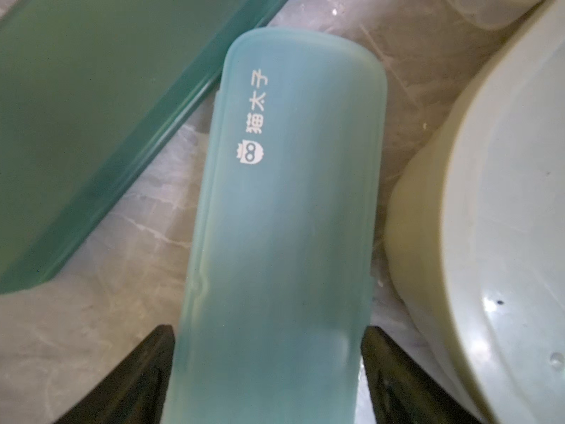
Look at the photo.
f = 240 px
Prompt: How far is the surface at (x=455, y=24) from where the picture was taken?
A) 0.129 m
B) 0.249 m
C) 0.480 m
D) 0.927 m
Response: A)

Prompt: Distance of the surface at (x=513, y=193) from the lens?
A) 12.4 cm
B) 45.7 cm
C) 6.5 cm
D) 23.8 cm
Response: A)

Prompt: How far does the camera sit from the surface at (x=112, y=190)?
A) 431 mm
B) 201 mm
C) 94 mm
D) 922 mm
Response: C)

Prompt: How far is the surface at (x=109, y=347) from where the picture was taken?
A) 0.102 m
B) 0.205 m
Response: A)

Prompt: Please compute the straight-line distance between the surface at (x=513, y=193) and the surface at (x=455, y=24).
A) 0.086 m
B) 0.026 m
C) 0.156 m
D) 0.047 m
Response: A)

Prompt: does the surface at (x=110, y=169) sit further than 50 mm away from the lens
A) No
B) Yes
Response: B)

